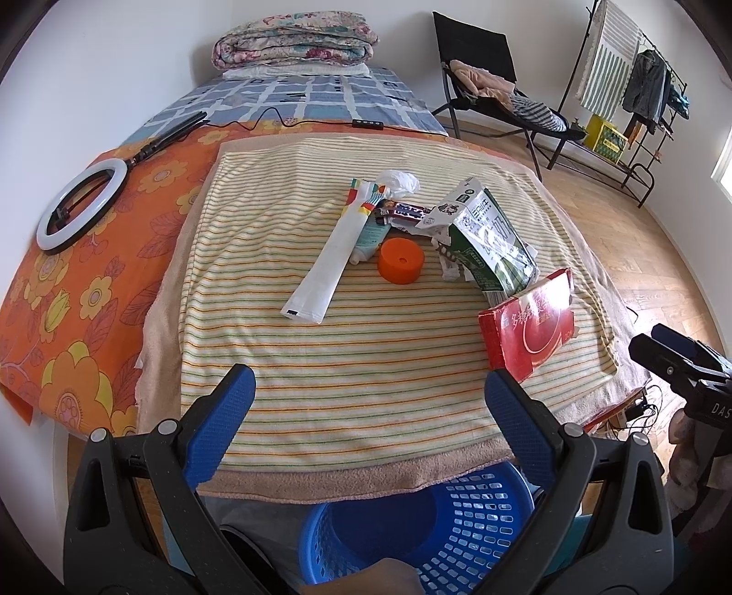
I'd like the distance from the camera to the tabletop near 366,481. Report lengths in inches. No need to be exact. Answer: 7 in.
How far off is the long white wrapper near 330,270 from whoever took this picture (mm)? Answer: 261 mm.
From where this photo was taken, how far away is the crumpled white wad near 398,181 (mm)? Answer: 343 mm.
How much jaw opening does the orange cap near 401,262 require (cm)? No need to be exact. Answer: 5 cm.
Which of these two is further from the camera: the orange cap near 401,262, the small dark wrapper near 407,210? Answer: The small dark wrapper.
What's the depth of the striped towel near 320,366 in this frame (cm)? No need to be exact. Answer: 23 cm.
